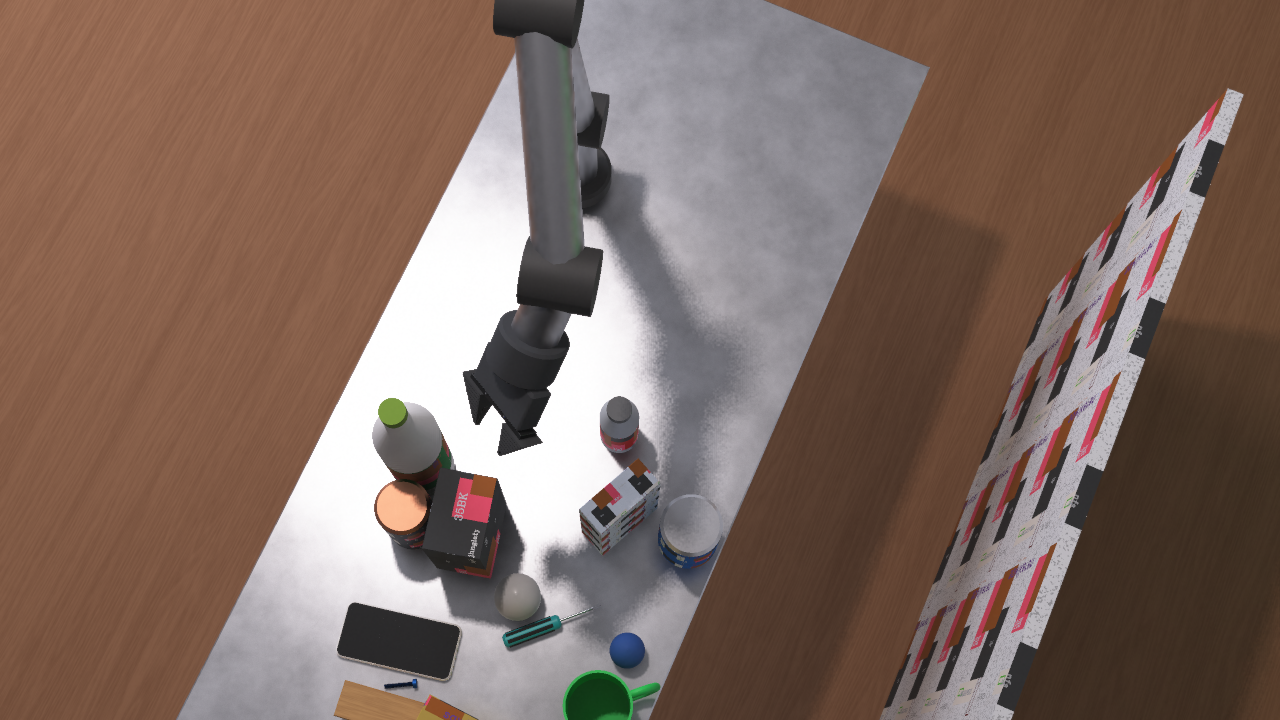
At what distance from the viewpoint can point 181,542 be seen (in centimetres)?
260.8

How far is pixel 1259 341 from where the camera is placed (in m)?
2.73

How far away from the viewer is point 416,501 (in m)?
1.86

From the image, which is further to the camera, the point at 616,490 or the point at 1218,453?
the point at 1218,453

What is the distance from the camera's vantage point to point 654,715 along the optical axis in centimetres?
254.7

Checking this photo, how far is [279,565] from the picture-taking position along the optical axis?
1965 mm

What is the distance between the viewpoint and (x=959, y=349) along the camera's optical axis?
271.3cm

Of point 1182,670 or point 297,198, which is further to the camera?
point 297,198

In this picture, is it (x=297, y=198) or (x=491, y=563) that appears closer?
(x=491, y=563)

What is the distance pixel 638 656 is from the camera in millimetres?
1907

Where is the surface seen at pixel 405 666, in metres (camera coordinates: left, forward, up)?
(0.282, 1.928, -0.369)

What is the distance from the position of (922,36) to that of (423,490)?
1.45 m

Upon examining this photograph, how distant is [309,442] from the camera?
265.4cm

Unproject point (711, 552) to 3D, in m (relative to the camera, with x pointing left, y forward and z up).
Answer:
(-0.085, 1.901, -0.228)

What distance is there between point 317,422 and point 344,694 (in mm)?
867

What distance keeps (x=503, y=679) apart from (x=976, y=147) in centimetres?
138.3

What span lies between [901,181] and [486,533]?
1.26m
